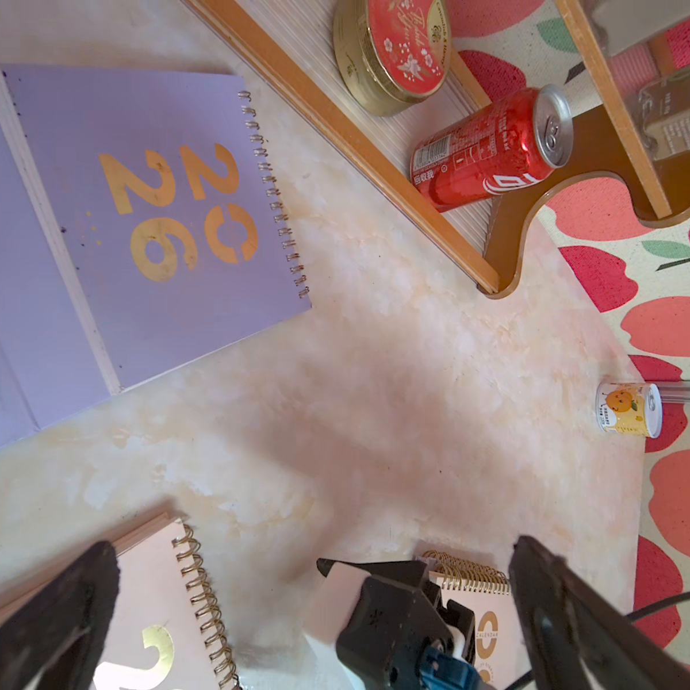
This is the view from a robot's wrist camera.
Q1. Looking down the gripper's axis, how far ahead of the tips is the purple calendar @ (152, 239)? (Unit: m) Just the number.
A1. 0.15

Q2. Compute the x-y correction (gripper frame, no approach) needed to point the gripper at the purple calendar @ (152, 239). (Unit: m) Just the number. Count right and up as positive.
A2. -0.09, 0.04

